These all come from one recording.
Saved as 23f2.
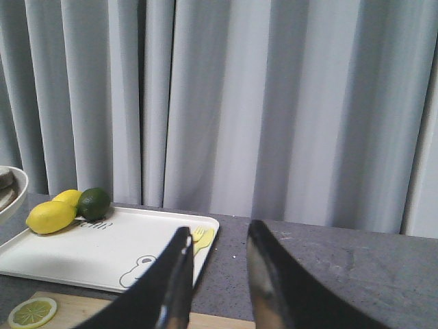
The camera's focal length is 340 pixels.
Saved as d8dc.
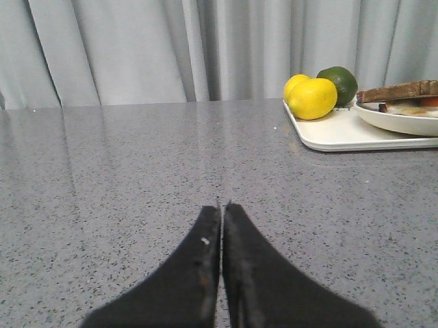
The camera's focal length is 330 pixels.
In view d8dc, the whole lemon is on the right.
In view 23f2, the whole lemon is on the left.
